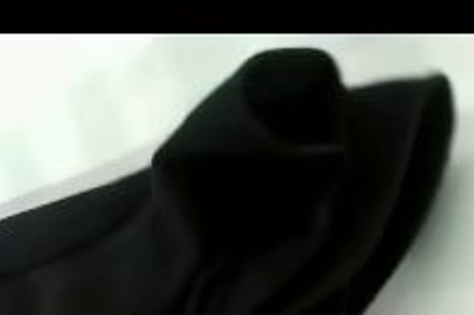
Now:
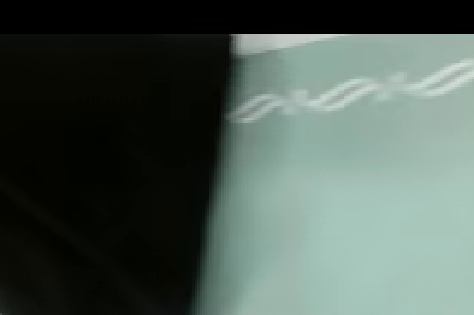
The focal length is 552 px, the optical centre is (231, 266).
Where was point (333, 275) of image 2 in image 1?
out of view
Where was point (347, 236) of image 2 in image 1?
out of view
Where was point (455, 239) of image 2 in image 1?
out of view
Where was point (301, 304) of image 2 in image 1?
out of view
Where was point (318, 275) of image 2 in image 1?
out of view
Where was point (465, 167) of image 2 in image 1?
out of view
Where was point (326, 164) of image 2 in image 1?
out of view
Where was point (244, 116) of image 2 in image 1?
out of view
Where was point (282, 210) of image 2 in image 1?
out of view
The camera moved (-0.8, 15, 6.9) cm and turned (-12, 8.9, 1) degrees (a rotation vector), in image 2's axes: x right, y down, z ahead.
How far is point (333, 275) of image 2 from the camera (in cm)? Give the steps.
Match in image 1: out of view, so can't triangulate
Depth by eye ≈ 22.1 cm
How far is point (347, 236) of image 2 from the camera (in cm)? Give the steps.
Match in image 1: out of view, so can't triangulate
Depth by eye ≈ 20.8 cm
